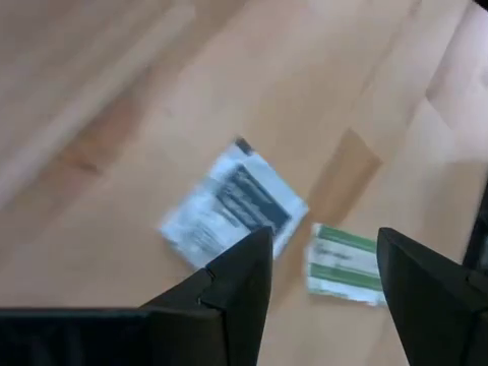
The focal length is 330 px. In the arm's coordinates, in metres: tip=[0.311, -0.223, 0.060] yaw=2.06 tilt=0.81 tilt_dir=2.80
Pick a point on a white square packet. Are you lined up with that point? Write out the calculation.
White square packet: pixel (233, 206)
Where the gripper would land if it went straight down: (248, 242)
Gap right in the picture ≈ -0.010 m
Gap up in the picture ≈ 0.015 m
Picture right, in the arm's axes = (cos(yaw), sin(yaw)) = (cos(2.06), sin(2.06)) = (-0.470, 0.883)
Picture up, in the arm's axes = (-sin(yaw), cos(yaw)) = (-0.883, -0.470)
Move = gap right × picture right + gap up × picture up = -0.010 × (-0.470, 0.883) + 0.015 × (-0.883, -0.470) = (-0.009, -0.016) m
New position = tip + move = (0.311, -0.223) + (-0.009, -0.016) = (0.302, -0.239) m
Length of the move = √((-0.009)² + (-0.016)²) = 0.018 m
Lined up (within 0.02 m)? 0.018 < 0.02, so yes
